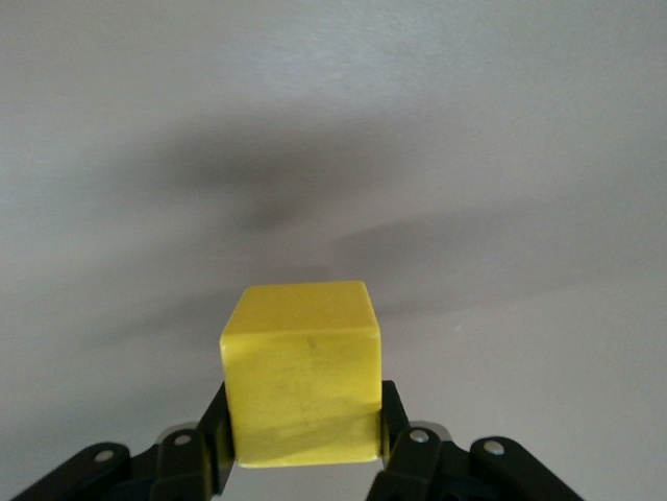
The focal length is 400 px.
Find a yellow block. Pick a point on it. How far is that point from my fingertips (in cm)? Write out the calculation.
Where the fingertips would meet: at (309, 399), depth: about 16.4 cm
Yellow block: at (299, 343), depth: about 12.2 cm
Ahead = object depth - fingertip depth = 12.2 - 16.4 = -4.2 cm
Right of the fingertips: about 0.0 cm
Down from the fingertips: about -3.2 cm
Straight-line distance = sqrt(ahead^2 + right^2 + down^2) = sqrt((-4.2)^2 + 0.0^2 + (-3.2)^2) = 5.3 cm
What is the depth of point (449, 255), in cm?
21.8
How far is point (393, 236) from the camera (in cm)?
21.3
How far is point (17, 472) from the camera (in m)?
0.254
